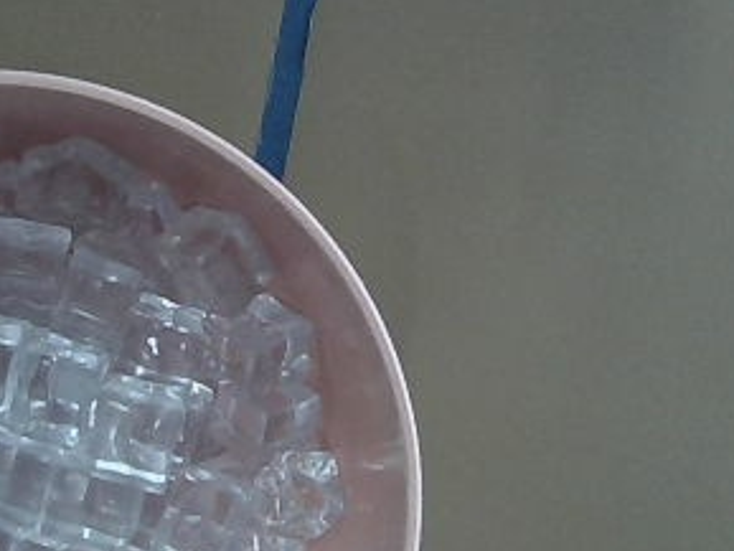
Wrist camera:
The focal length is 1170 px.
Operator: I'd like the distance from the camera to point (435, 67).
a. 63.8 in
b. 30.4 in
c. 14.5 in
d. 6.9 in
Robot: c
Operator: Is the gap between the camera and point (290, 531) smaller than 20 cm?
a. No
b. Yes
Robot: a
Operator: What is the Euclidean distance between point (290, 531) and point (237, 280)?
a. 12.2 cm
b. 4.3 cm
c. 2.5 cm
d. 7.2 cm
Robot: d
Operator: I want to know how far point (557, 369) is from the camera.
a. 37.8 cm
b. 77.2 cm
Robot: a
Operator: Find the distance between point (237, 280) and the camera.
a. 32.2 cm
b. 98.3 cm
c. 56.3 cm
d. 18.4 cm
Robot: a
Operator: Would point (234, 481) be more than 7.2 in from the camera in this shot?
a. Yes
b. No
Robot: a
